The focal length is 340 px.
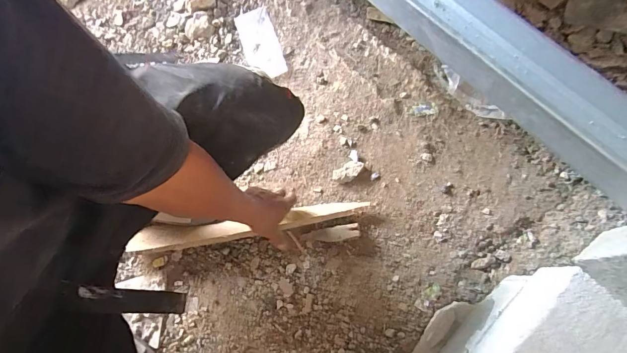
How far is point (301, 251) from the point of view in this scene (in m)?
0.64

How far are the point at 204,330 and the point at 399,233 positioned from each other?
0.39 metres

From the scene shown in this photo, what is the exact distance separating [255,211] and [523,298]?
36.7 centimetres

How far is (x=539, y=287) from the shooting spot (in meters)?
0.42

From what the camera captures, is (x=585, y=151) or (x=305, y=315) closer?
(x=585, y=151)

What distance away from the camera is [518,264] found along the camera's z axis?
0.59m

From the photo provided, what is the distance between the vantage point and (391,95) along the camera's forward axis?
70.7 centimetres

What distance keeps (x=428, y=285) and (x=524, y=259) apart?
6.68 inches

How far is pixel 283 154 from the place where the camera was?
0.71 meters

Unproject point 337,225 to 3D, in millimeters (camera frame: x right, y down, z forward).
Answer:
(44, 91, 625)

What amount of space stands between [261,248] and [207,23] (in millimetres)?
556

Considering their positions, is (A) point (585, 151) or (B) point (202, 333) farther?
(B) point (202, 333)

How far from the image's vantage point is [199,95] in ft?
1.24

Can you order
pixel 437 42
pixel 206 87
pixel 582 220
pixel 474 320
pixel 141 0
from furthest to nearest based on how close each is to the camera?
pixel 141 0 > pixel 582 220 > pixel 474 320 > pixel 206 87 > pixel 437 42

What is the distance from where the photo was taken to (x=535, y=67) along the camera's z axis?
0.35m

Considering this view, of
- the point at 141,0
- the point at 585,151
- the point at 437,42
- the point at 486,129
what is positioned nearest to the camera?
the point at 585,151

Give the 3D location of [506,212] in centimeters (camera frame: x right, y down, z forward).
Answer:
(34.3, 6.3, 60.5)

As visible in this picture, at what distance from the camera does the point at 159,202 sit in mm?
342

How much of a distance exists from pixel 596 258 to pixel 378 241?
12.77 inches

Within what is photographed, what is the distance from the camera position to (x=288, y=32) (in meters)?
0.79

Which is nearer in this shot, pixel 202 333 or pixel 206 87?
pixel 206 87

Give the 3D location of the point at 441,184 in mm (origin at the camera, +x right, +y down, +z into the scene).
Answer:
(241, 15, 640)

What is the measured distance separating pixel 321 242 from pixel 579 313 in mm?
385
